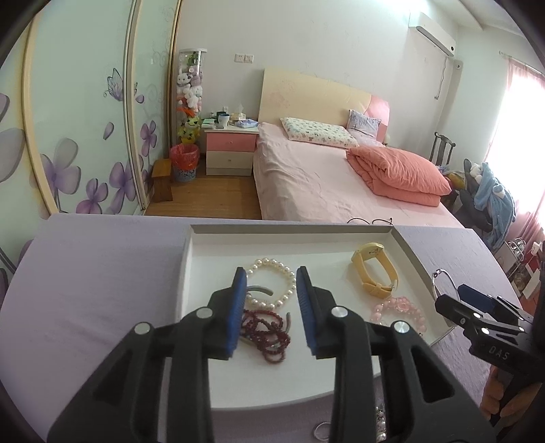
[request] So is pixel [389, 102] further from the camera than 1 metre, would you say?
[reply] Yes.
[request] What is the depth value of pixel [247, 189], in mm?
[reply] In this image, the depth of pixel [247, 189] is roughly 1765 millimetres.
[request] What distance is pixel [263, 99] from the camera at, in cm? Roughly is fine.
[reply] Pixel [263, 99] is at a depth of 174 centimetres.
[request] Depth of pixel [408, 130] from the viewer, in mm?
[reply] The distance between the lens and pixel [408, 130] is 2167 millimetres.
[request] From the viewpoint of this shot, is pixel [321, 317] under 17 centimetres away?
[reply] Yes.
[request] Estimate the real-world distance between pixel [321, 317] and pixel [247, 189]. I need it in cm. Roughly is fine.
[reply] The estimated distance from pixel [247, 189] to pixel [321, 317] is 173 centimetres.
